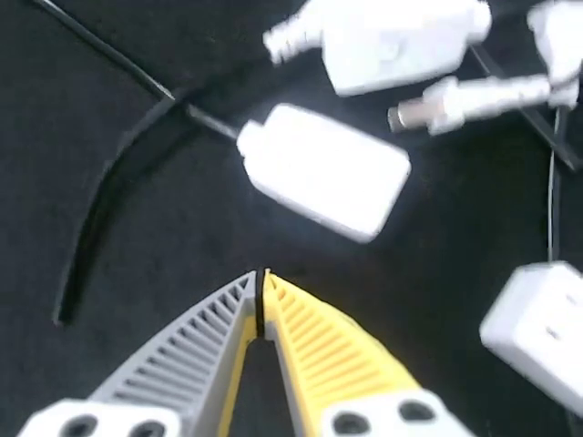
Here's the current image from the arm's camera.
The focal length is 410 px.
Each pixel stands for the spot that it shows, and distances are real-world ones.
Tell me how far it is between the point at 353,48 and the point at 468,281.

Straight line: 3.5 in.

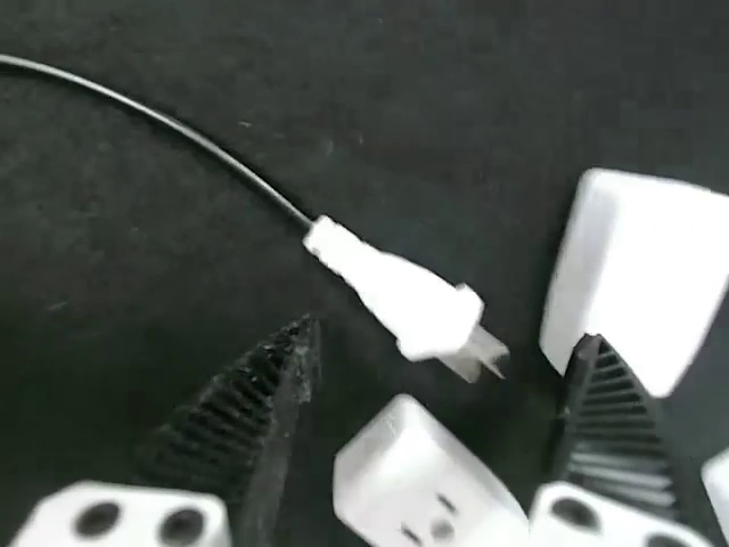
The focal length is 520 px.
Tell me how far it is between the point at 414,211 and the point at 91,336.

Straight line: 3.3 in.

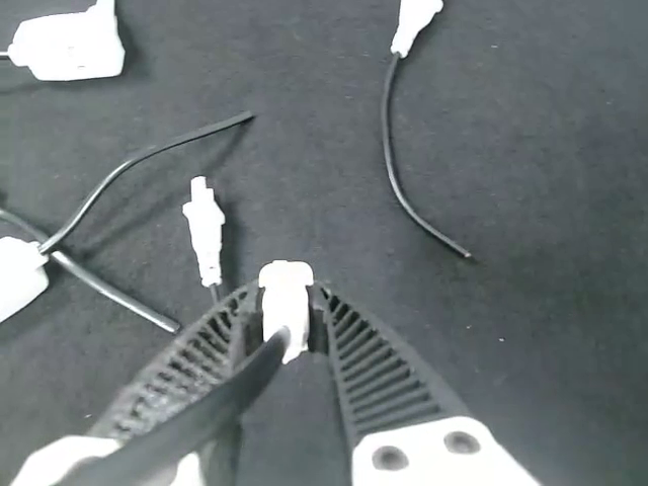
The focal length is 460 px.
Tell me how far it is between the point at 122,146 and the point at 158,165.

Straight line: 1.0 in.

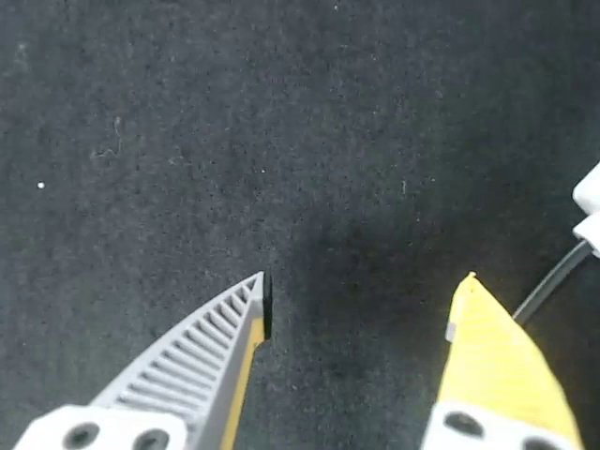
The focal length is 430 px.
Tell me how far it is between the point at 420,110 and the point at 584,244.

Straight line: 2.6 in.

